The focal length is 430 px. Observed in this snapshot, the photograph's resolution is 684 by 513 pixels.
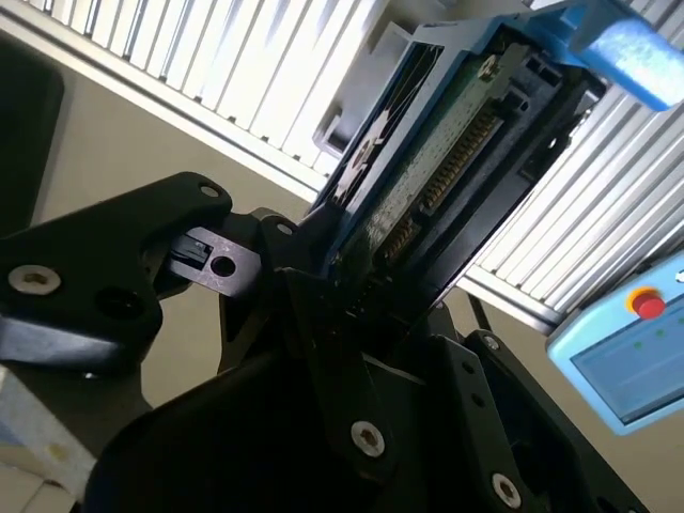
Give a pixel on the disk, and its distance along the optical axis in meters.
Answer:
(439,181), 0.106 meters

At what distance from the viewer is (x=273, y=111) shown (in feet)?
1.48

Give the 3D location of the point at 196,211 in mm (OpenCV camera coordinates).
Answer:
(-35, -11, 102)

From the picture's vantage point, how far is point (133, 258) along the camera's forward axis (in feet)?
0.26

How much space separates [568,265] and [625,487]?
0.47 meters

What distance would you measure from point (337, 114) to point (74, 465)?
1.361 ft

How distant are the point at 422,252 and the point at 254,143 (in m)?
0.39

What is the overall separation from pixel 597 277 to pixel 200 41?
0.53 meters

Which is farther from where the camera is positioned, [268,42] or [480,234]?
[268,42]

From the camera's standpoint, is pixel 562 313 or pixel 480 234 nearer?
pixel 480 234

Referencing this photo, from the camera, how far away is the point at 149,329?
7.0cm

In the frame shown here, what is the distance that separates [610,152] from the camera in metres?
0.44

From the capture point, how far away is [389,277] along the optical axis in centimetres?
11.4

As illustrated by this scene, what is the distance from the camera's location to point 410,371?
111 mm

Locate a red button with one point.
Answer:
(648, 306)

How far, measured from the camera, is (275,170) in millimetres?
477

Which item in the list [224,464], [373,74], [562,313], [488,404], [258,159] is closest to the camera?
[224,464]

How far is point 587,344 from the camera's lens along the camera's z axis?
0.51 metres

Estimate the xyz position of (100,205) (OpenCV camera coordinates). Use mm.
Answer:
(-50, -10, 88)
